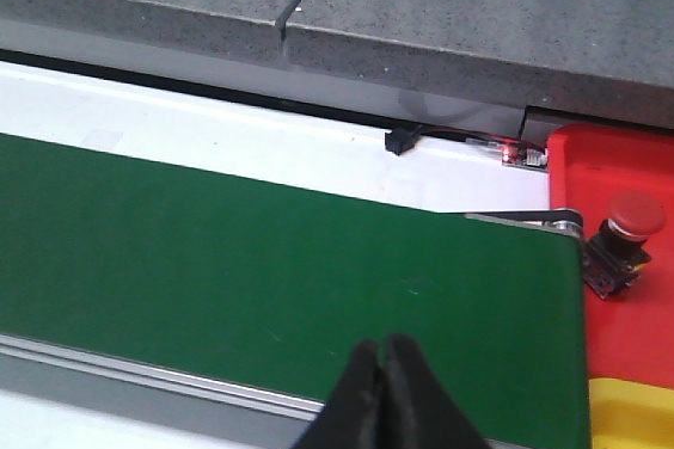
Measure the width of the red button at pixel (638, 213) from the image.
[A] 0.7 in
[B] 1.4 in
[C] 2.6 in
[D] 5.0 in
[B] 1.4 in
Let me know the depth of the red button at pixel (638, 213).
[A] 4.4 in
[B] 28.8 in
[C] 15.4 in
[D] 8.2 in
[C] 15.4 in
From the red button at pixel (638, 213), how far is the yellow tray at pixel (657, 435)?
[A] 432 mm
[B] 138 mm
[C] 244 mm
[B] 138 mm
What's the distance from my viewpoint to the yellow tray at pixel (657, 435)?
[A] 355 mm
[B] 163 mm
[A] 355 mm
